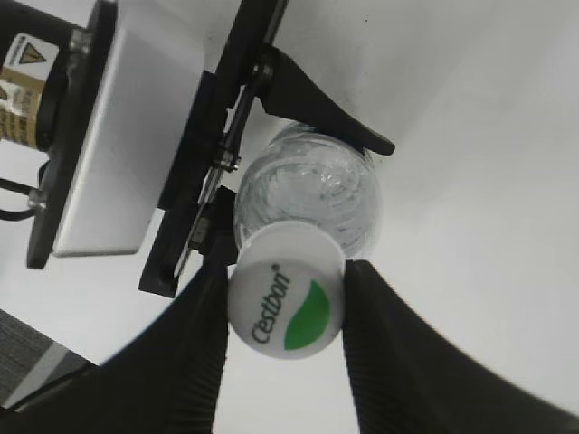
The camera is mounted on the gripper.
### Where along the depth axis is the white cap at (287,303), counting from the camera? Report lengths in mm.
Roughly 116 millimetres from the viewpoint.

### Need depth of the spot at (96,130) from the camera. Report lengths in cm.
It's roughly 11.0 centimetres from the lens.

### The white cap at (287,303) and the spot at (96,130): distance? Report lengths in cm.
It comes to 6.5 centimetres.

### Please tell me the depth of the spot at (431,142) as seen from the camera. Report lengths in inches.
The depth is 11.3 inches.

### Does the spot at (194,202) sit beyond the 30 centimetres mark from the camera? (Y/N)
N

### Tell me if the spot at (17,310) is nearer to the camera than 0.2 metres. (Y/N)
N

